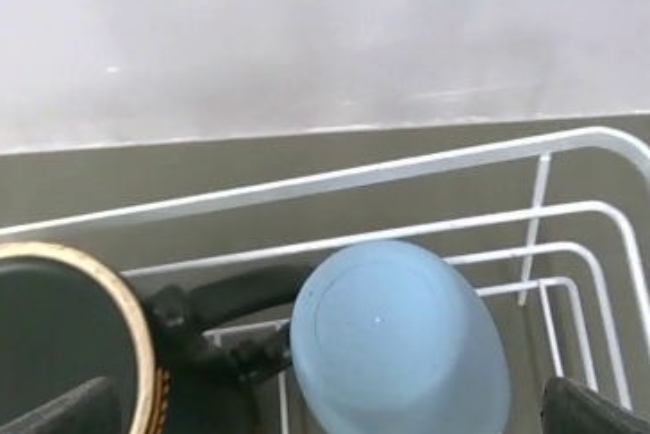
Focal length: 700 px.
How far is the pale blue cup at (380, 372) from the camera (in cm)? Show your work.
Physical size ~ 5.9 cm
Endpoints: (310, 408), (490, 318)
Apparent size = sqrt((490 - 310)**2 + (408 - 318)**2) = 201 px
Depth = focal length * physical size / apparent size = 700 * 5.9 / 201 = 20.5 cm
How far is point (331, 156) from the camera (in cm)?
36.4
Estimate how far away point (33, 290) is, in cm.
21.9
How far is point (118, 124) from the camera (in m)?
0.371
